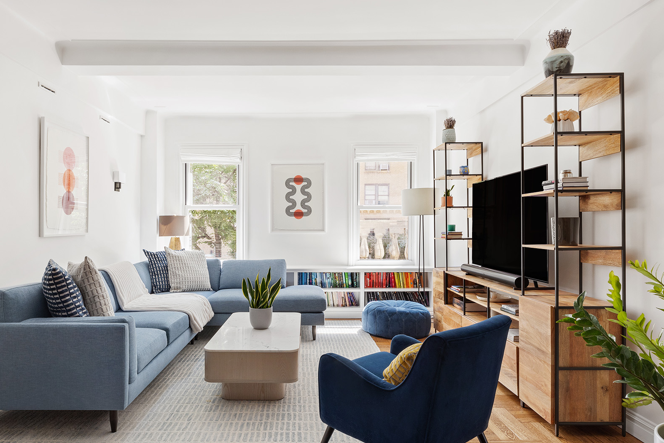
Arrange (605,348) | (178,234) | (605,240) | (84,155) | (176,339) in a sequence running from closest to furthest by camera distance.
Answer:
1. (605,348)
2. (605,240)
3. (176,339)
4. (84,155)
5. (178,234)

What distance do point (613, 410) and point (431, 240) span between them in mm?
3522

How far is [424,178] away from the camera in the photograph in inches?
246

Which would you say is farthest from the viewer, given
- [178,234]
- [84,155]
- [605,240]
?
[178,234]

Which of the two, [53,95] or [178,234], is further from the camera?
[178,234]

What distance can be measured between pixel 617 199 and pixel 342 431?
2.04m

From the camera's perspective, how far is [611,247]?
8.96ft

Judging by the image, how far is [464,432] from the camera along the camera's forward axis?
80.2 inches

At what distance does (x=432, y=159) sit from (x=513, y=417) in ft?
12.2

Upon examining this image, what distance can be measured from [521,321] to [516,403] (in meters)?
0.60

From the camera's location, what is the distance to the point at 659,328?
2.58 m

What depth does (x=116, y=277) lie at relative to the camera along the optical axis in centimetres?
389

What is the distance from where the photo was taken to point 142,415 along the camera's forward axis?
9.04 ft

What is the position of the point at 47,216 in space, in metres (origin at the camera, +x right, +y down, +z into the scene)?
(-2.28, -0.04, 3.55)

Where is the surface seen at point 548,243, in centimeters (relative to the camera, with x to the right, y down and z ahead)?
(143, 15, 322)

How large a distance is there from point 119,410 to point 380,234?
167 inches

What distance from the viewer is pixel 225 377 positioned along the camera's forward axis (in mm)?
2874

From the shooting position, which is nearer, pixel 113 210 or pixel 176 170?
pixel 113 210

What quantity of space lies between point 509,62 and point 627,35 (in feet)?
4.09

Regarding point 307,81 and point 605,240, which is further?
point 307,81

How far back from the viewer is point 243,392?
310 centimetres

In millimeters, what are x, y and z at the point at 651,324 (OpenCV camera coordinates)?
(1703, 553, 2634)

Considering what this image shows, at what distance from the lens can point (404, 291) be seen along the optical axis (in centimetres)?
599
